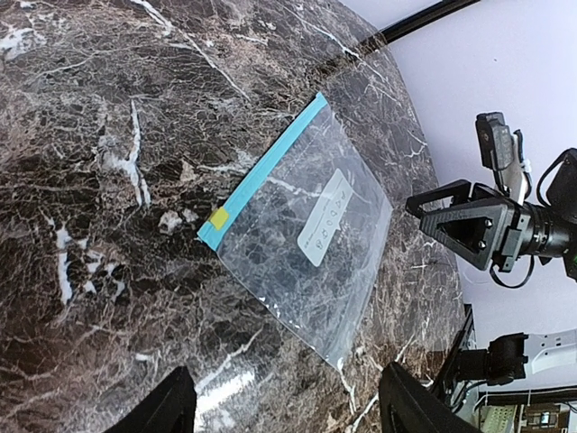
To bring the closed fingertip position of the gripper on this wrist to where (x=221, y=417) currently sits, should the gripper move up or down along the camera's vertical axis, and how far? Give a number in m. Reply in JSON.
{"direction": "down", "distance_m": 0.076}

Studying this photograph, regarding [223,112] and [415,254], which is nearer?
[223,112]

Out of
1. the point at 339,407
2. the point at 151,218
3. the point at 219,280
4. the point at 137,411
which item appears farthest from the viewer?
the point at 339,407

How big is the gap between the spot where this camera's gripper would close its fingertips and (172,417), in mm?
39

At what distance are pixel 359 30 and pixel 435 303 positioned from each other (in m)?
0.520

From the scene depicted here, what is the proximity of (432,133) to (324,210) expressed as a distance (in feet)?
1.783

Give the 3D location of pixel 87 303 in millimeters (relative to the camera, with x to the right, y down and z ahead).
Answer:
(-101, 44, 135)

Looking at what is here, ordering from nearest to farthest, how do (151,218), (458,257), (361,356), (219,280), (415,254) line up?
(151,218) → (219,280) → (361,356) → (415,254) → (458,257)

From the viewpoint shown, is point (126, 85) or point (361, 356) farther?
point (361, 356)

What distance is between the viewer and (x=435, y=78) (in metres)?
0.644

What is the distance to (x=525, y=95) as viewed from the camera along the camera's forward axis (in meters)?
0.502

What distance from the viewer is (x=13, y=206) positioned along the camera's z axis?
4.56 inches

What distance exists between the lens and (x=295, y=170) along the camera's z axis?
27.5cm

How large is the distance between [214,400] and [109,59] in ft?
0.767

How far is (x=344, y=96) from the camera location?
383mm

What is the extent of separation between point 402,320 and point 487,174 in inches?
18.04

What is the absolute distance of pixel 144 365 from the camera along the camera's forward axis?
148 millimetres

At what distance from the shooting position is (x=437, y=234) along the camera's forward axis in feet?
0.824

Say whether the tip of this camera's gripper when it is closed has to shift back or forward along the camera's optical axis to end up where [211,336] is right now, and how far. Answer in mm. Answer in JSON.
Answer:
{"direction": "forward", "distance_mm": 90}

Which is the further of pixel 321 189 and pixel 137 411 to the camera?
pixel 321 189

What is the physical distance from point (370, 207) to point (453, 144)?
456 millimetres

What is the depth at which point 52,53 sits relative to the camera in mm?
138

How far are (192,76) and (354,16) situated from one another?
0.479 m

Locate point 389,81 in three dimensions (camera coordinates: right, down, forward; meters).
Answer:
(0.213, -0.267, 0.543)

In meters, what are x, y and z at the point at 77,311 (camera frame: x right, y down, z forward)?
(-0.104, 0.048, 0.130)

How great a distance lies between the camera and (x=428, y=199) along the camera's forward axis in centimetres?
29.3

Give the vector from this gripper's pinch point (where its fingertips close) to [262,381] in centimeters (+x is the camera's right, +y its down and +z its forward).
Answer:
(-1.5, 6.3, 10.8)
